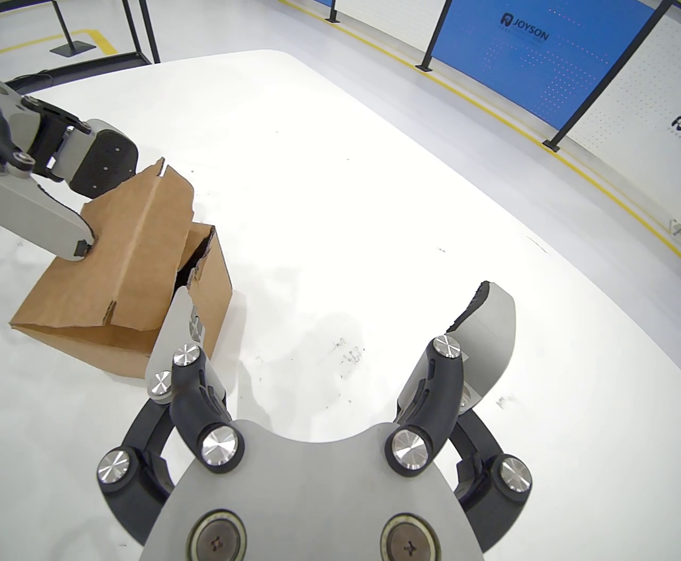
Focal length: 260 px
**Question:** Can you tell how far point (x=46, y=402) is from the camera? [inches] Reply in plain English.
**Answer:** Somewhere near 6.9 inches.

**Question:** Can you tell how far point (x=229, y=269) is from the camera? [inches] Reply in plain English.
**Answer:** Somewhere near 9.7 inches.

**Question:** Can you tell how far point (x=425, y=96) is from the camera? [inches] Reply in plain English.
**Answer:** Somewhere near 76.7 inches.

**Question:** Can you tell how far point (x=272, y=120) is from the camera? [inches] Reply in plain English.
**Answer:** Somewhere near 15.0 inches.

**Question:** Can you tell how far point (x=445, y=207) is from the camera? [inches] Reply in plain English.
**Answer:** Somewhere near 12.8 inches.

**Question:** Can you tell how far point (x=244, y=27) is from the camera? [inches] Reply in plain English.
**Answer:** Somewhere near 88.4 inches.

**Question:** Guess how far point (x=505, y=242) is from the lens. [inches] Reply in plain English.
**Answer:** Looks like 12.1 inches.

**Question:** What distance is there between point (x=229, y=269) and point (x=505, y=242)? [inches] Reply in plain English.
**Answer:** It comes to 13.1 inches.

